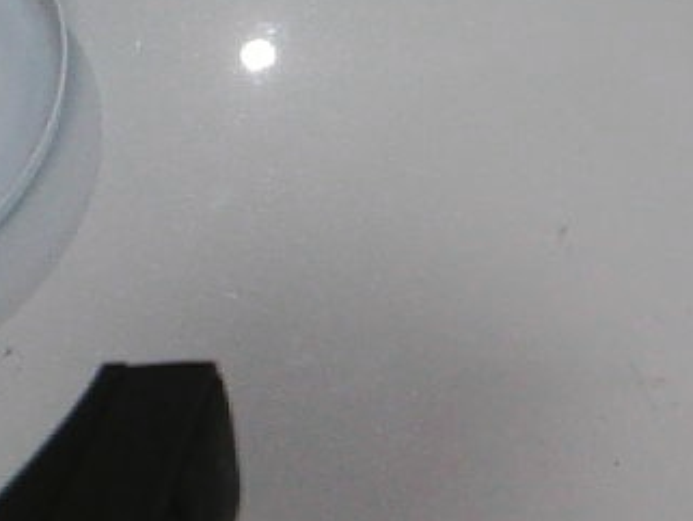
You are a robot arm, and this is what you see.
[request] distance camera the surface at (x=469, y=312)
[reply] Somewhere near 38.1 cm.
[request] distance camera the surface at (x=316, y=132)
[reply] Somewhere near 41.2 cm.
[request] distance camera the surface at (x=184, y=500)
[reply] Somewhere near 9.5 cm.
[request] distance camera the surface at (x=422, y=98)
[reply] Somewhere near 41.2 cm.
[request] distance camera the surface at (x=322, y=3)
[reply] Somewhere near 43.2 cm.
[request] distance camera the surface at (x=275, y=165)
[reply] Somewhere near 40.9 cm.
